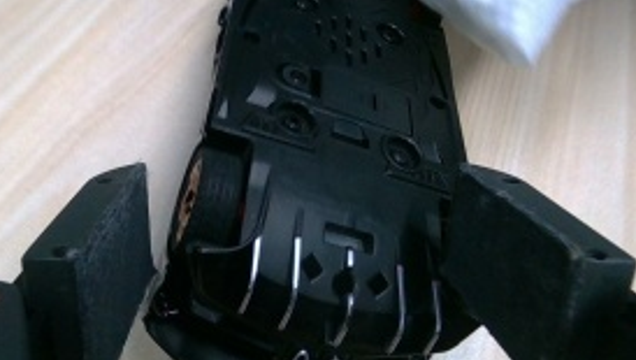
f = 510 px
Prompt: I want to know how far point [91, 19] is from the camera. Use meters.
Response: 0.169 meters.

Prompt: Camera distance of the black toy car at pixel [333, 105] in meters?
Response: 0.105 meters.

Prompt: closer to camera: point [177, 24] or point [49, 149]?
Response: Point [49, 149].

